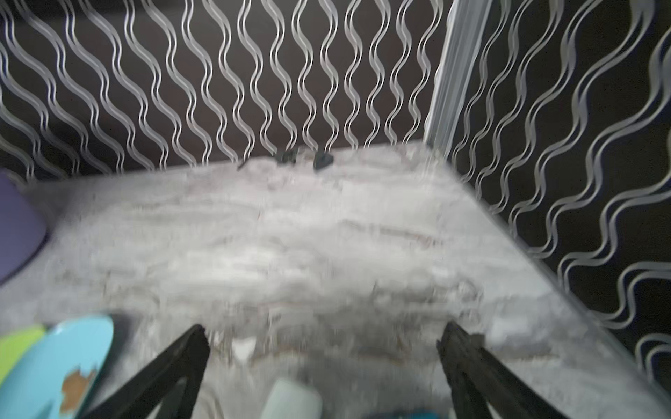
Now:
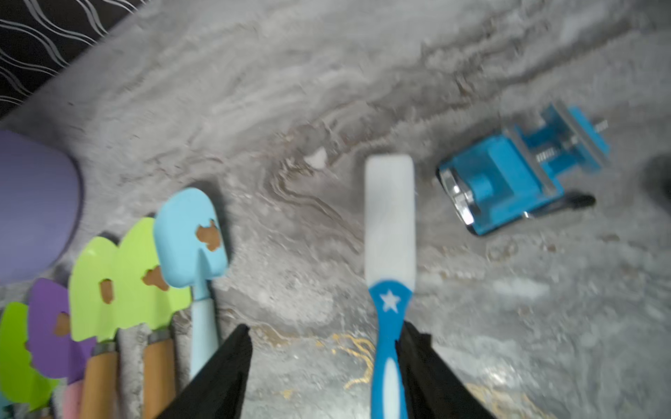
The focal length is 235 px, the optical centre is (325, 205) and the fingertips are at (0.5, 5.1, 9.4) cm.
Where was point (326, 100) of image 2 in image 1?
[282, 292]
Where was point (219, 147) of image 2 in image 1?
[168, 288]
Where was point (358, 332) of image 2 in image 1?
out of view
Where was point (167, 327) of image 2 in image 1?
out of view
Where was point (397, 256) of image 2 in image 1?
out of view
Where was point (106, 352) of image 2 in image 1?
out of view
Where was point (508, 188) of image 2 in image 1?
out of view
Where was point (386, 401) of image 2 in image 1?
out of view
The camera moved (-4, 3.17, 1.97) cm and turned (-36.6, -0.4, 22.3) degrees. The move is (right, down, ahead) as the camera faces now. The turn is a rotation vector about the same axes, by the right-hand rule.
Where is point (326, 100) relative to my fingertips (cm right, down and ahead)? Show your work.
Match in image 1: (282, 292)
Lens distortion: small, but non-square pixels can throw off triangulation
Depth ~ 22.9 cm
Right of the camera ~ 0.2 cm
Down from the camera ~ -9.6 cm
From the fingertips = (right, down, depth) - fingertips = (0.2, -9.6, 22.9) - (0.5, 5.1, 9.4) = (-0.3, -14.7, 13.5) cm
Would closing now pinch that exact spot? no
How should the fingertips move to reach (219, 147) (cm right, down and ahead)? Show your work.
Match in image 1: (168, 288)
Lens distortion: small, but non-square pixels can throw off triangulation
Depth ~ 25.0 cm
Right of the camera ~ -11.2 cm
Down from the camera ~ -5.8 cm
From the fingertips = (right, down, depth) - fingertips = (-11.2, -5.8, 25.0) - (0.5, 5.1, 9.4) = (-11.7, -10.9, 15.6) cm
Would closing now pinch that exact spot? no
